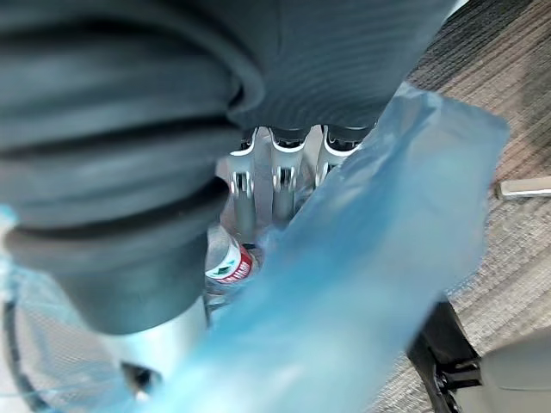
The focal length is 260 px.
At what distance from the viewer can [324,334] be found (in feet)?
0.272

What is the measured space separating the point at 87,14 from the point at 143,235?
0.034m

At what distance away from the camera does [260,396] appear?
0.076m

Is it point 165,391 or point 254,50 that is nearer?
point 254,50

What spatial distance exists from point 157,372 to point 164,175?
0.057m

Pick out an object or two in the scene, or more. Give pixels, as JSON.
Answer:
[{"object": "red label", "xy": [230, 262]}]

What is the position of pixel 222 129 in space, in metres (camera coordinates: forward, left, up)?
(0.053, 0.009, 0.018)

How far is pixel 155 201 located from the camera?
2.00 inches

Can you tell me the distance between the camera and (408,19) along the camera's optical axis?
47 mm

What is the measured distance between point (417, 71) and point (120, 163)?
22.33 inches

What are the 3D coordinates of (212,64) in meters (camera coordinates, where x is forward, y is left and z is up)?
(0.041, 0.009, 0.024)

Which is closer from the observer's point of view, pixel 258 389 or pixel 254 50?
pixel 254 50

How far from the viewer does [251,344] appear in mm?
74

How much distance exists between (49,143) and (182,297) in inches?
1.54

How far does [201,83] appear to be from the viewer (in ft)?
0.144

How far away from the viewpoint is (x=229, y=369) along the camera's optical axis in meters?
0.070

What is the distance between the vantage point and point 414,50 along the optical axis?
2.21 inches
